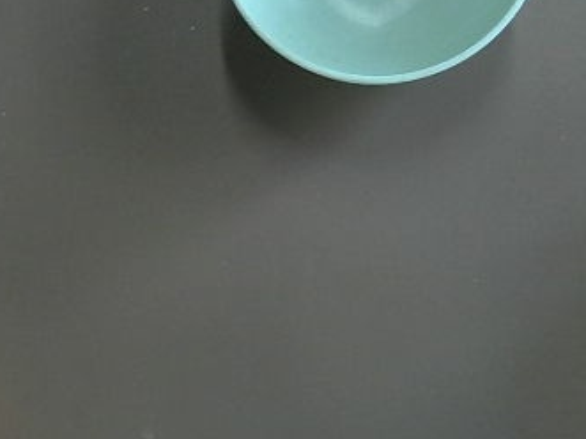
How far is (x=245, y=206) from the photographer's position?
39.0 centimetres

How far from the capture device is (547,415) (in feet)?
1.242

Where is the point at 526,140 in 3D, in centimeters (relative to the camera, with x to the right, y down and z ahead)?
(10.8, -3.7, 38.3)

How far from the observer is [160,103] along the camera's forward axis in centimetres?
39.4

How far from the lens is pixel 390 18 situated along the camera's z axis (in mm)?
381

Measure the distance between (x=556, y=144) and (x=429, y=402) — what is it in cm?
13.3

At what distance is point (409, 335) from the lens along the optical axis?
0.383 m

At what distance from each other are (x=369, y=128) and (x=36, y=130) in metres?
0.162

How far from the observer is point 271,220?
389 mm

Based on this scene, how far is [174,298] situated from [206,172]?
62 millimetres

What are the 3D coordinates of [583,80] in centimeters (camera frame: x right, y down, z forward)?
(13.4, -6.5, 38.3)

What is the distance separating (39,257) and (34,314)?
2.7cm

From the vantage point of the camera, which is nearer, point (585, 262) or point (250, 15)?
point (250, 15)

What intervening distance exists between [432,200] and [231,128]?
101 millimetres

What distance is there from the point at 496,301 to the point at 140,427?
177 millimetres

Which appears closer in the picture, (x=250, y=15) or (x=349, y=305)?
(x=250, y=15)

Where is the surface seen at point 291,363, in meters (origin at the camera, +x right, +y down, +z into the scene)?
(-0.001, 0.068, 0.386)

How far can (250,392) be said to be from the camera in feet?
1.267

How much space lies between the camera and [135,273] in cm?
39.2

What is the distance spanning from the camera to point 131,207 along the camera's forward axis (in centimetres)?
39.3
